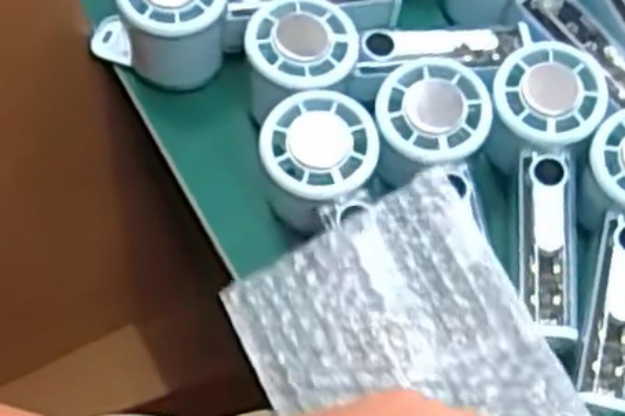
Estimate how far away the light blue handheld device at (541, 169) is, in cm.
47.7
